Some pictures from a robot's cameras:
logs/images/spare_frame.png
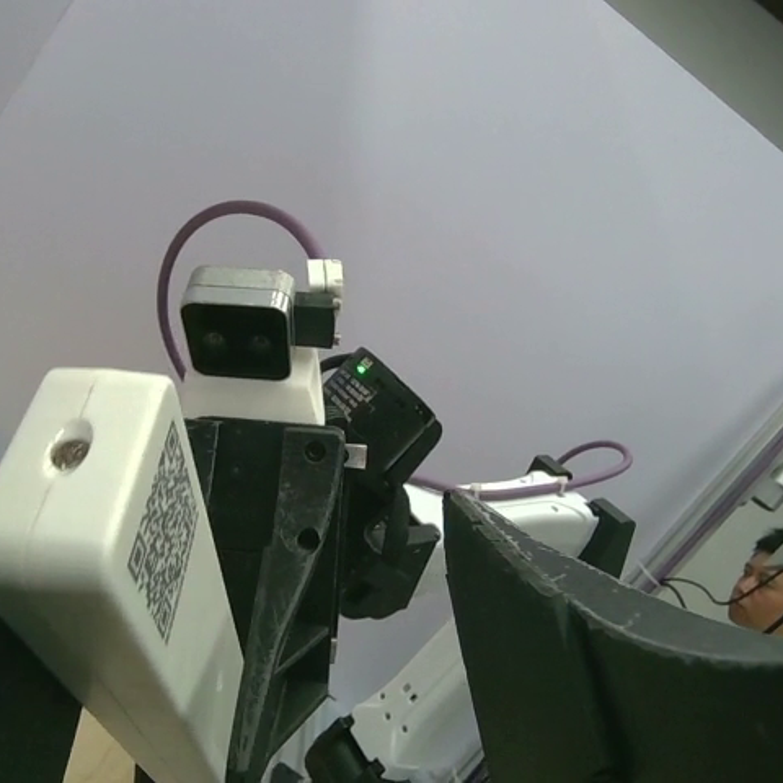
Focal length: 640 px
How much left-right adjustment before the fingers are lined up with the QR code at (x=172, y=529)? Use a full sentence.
Laterally, the QR code at (x=172, y=529) lies away from the gripper tips by 1.5 cm left.
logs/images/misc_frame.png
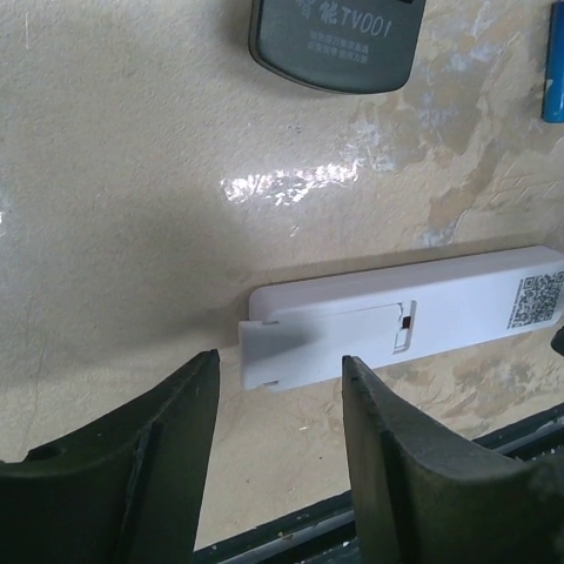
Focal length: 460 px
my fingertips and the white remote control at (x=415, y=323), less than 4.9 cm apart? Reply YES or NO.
NO
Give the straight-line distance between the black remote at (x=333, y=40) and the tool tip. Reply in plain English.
Distance from the fingertips to the black remote at (x=333, y=40): 9.4 cm.
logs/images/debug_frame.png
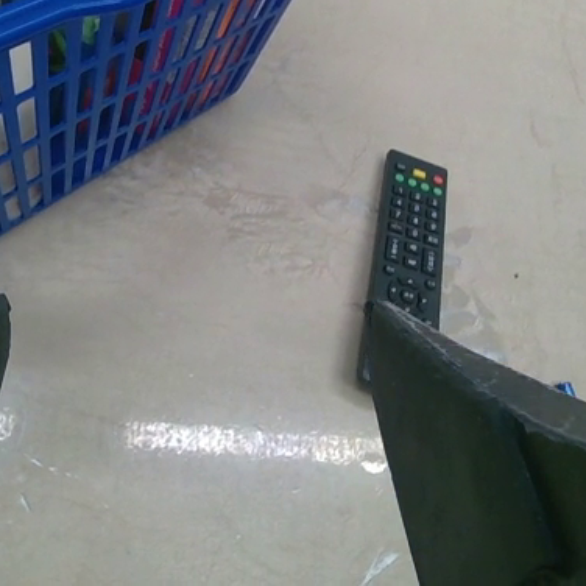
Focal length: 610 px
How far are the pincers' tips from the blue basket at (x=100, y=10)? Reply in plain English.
Distance from the fingertips to the blue basket at (x=100, y=10): 11.3 cm.
